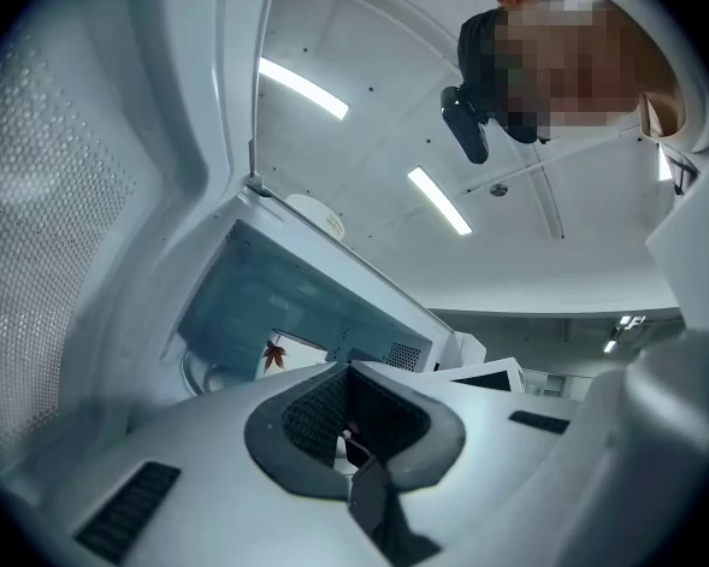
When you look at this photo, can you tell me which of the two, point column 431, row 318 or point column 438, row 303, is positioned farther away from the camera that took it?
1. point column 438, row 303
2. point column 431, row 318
1
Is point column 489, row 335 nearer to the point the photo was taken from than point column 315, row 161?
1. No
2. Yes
1
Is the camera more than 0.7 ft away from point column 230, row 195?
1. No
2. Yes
1
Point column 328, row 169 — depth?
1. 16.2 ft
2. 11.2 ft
2
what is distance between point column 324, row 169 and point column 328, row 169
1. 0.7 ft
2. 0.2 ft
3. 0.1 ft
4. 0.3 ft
4
